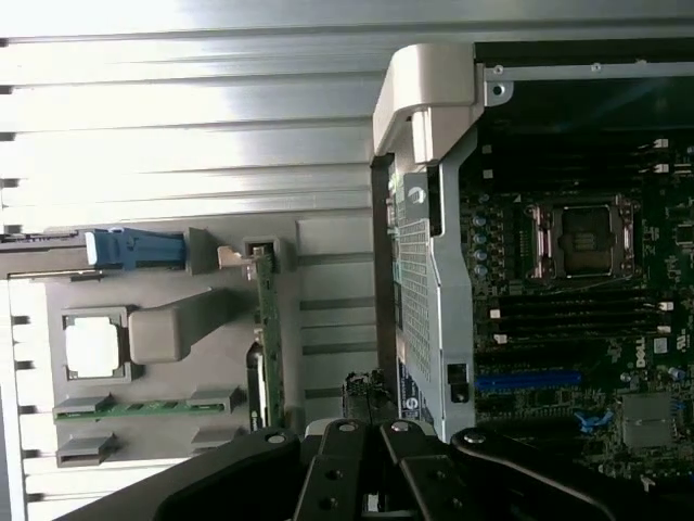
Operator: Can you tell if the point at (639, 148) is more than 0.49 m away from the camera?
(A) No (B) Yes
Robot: A
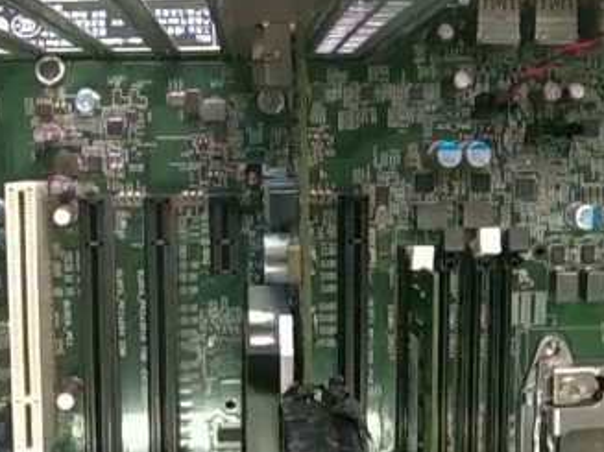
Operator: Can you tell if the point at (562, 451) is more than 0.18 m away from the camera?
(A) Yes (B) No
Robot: A
